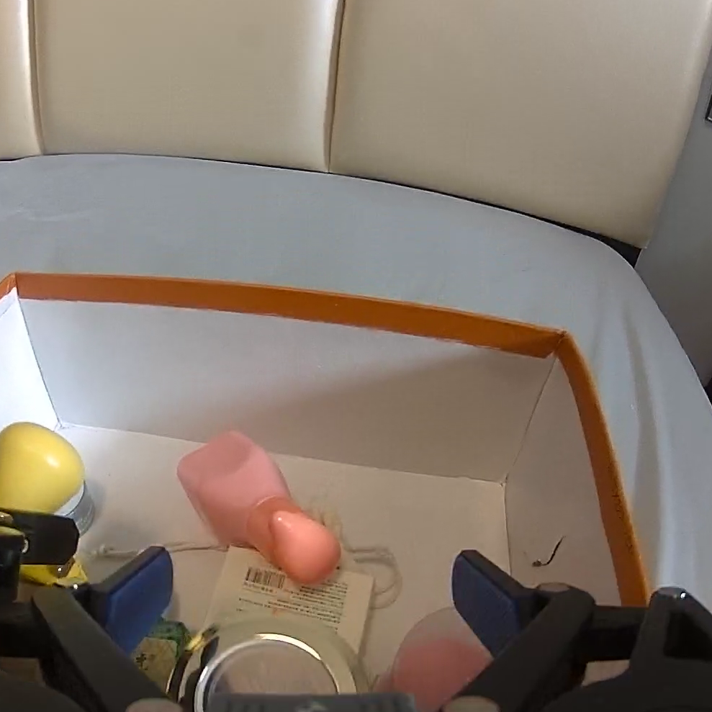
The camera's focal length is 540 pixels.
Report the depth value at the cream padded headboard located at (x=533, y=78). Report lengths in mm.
It's about 511mm away.

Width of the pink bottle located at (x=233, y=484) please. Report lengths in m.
Something like 0.040m.

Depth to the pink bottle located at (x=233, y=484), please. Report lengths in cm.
The depth is 24.1cm.

